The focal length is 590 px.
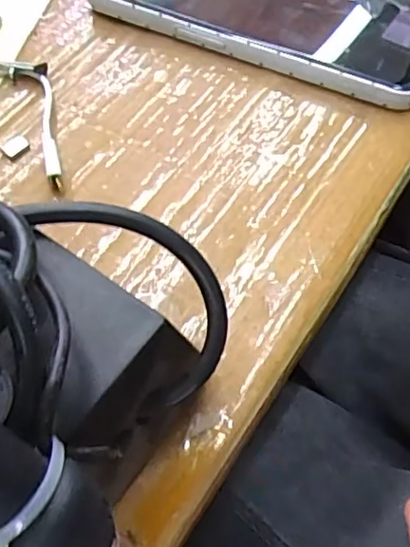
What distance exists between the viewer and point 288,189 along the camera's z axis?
23.8 cm

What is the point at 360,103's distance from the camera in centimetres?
25.7

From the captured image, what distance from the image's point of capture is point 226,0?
27.7 cm

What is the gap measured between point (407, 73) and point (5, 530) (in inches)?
9.11

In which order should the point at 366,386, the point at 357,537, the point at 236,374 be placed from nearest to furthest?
the point at 236,374
the point at 357,537
the point at 366,386

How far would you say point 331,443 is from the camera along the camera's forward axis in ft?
1.16

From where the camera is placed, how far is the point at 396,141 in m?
0.25

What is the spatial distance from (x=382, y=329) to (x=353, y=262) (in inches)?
6.68

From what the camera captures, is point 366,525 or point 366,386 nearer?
point 366,525

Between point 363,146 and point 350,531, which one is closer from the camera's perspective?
point 363,146

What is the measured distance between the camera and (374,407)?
38.6cm

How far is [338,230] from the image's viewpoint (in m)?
0.23

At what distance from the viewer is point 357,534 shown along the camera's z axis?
325mm

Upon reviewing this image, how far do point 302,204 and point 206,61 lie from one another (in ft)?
0.29

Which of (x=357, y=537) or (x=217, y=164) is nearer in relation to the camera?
(x=217, y=164)

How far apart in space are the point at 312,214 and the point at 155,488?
11.8cm

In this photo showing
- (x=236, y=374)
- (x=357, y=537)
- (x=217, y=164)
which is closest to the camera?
(x=236, y=374)

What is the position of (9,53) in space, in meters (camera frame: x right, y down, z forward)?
(-0.091, -0.103, 0.277)

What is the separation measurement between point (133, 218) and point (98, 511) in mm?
78

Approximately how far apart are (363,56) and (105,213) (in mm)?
160

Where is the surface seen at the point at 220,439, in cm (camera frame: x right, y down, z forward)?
(0.5, 5.4, 19.2)

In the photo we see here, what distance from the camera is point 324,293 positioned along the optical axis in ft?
0.71

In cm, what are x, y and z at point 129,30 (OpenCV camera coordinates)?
(-3.6, -11.7, 28.4)
